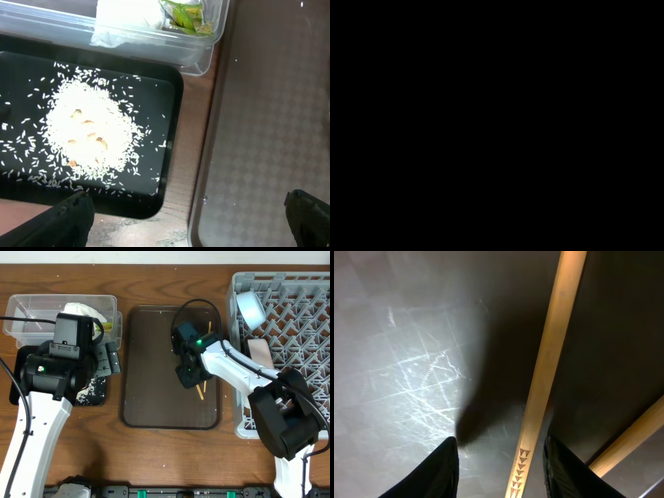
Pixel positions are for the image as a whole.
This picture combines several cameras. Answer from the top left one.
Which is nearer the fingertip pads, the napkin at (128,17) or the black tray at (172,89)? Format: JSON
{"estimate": "black tray"}

